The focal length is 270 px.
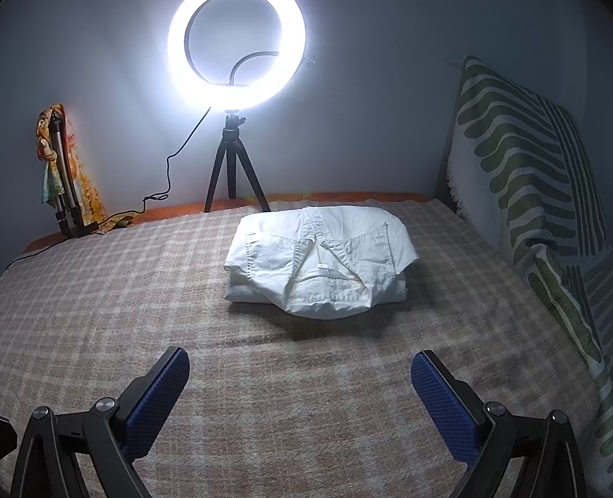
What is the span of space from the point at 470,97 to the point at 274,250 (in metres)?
0.615

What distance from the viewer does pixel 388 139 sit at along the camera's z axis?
0.610 metres

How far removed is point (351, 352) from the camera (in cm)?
28.7

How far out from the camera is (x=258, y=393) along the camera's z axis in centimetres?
23.8

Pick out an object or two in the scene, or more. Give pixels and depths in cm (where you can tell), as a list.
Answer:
- small tripod (230, 164): 55.1 cm
- white shirt (322, 260): 37.6 cm
- green-striped cushion (536, 195)
- checked blanket (121, 317): 30.2 cm

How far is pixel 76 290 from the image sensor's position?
0.340m

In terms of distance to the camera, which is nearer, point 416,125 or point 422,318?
point 422,318

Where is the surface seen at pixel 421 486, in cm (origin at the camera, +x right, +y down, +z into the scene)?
(10.8, 20.9, 15.5)

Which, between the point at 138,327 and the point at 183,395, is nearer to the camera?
the point at 183,395

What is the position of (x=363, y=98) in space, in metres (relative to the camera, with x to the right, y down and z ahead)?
(0.131, -0.347, 0.544)

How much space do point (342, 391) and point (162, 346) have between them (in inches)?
8.25

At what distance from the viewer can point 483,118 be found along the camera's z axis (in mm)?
499

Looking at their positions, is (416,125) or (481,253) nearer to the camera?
(481,253)

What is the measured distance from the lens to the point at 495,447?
4.2 cm

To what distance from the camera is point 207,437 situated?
0.191 m

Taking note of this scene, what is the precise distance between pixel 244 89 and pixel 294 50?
0.122 metres

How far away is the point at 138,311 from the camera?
1.029 feet

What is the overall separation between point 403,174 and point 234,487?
723mm
